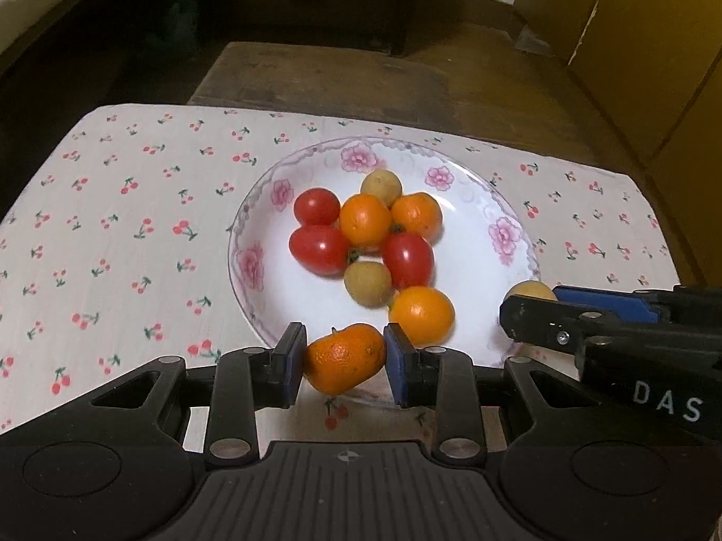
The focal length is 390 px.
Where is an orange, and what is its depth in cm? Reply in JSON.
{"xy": [349, 356], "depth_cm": 13.7}
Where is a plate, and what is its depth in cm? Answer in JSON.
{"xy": [483, 250], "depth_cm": 25.6}
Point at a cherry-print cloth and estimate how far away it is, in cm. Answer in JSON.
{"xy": [103, 273], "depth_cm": 22.0}
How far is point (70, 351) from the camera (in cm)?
18.5
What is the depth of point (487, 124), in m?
0.843
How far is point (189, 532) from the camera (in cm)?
3.9
